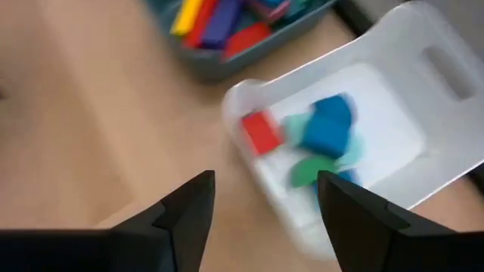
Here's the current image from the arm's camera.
**Which way is the blue block near (327, 134) from the fingertips, left or right, and how far?**
6.5cm right

**Find the gripper-frame vertical offset from the pointing axis to the red block near (252, 34).**
6.8cm up

**Operator question: how far should I jog the arm left/right and up/down to center on the white tray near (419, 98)?**
16.8cm right; 0.7cm up

**Is the closest approach of the TCP's axis to the green block near (305, 170) within 3cm?**
No

